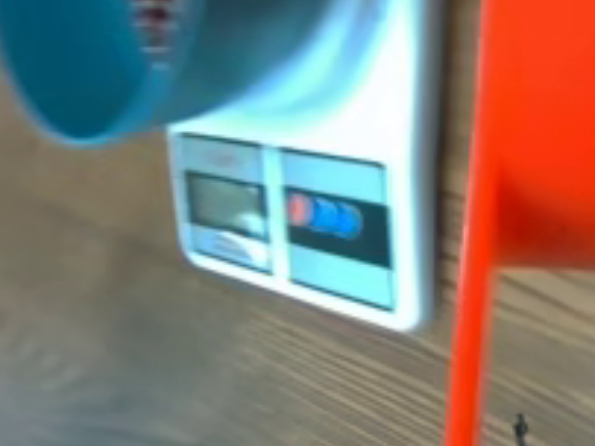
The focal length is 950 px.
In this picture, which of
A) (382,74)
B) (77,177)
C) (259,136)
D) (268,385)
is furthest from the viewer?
(77,177)

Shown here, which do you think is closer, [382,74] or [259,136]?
[382,74]

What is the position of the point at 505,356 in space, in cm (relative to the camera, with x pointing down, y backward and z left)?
(4.6, -32.3, -7.2)

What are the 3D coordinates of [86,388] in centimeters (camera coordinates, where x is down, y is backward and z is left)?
(9.5, -58.3, 11.8)

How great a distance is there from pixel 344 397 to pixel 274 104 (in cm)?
12.4

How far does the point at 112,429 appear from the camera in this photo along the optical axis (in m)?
0.562

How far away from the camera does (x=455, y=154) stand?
33.3cm

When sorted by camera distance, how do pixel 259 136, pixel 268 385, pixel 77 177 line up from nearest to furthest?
pixel 259 136 < pixel 268 385 < pixel 77 177

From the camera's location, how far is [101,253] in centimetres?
55.6

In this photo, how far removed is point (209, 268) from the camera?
0.468 metres

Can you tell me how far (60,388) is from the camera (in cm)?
61.2

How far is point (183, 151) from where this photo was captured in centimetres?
43.7

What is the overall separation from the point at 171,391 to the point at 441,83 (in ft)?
0.806

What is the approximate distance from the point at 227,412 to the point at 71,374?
0.542 ft

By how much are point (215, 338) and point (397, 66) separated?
0.195 meters

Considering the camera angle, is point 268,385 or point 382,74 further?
point 268,385

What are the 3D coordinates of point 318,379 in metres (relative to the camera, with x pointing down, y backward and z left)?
(0.066, -0.408, -0.010)

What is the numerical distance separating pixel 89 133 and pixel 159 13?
0.220 feet

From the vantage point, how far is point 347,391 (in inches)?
15.44

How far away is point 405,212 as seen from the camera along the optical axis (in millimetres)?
328

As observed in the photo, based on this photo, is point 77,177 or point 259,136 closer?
point 259,136

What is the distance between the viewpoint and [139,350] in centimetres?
53.0

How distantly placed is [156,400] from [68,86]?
0.207 metres
